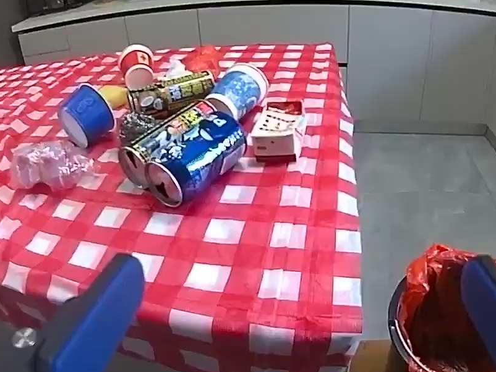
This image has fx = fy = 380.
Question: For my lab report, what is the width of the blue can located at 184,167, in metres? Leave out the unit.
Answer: 0.06

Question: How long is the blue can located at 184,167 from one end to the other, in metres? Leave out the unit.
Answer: 0.12

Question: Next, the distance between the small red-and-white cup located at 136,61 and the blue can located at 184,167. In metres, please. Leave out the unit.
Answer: 0.37

